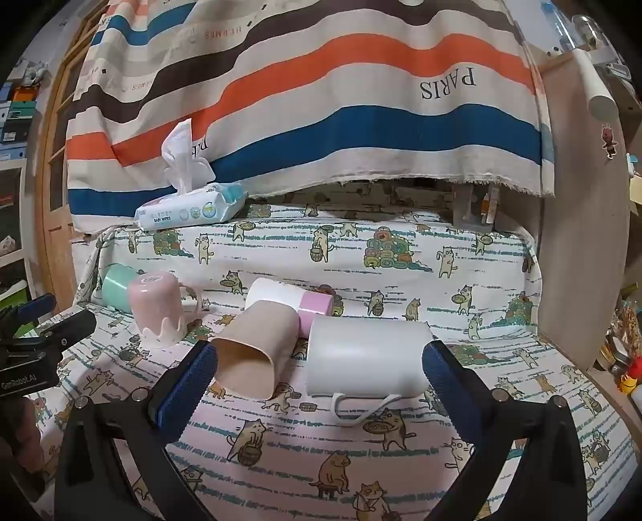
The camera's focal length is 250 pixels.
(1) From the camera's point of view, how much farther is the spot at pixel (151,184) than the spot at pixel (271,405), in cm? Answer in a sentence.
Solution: It's 22.2 centimetres deeper.
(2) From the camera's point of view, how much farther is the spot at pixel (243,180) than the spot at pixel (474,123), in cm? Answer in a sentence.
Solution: It's 19.0 centimetres deeper.
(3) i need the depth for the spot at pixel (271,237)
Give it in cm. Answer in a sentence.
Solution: The spot at pixel (271,237) sits about 37.1 centimetres away.
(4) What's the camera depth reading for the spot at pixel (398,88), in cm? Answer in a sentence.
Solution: I'd say 28.5 centimetres.
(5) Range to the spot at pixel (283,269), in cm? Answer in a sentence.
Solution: The depth is 37.2 centimetres.
